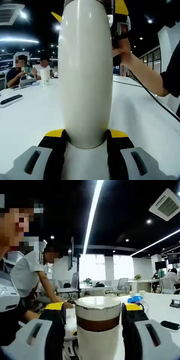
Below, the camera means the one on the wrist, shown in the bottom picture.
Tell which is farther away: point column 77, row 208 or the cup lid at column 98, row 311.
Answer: point column 77, row 208
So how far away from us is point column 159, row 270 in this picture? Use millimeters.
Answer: 2769
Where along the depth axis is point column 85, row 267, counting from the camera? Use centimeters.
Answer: 485.2
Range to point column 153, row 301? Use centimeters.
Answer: 55.1
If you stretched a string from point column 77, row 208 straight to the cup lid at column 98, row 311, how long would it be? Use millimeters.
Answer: 2569
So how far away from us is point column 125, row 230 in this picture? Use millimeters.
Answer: 2850
